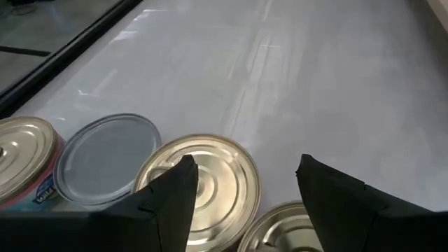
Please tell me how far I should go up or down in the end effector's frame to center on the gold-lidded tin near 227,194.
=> 3.6 cm down
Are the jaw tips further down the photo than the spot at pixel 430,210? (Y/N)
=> N
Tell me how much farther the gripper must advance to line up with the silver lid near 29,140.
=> 7.8 cm
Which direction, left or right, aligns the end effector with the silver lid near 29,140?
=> left
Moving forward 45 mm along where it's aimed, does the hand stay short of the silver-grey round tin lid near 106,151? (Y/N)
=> Y
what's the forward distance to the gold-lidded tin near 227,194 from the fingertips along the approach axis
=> 2.8 cm
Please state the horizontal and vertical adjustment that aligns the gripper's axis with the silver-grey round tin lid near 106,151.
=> 11.0 cm left and 2.7 cm down
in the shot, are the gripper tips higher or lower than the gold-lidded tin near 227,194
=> higher
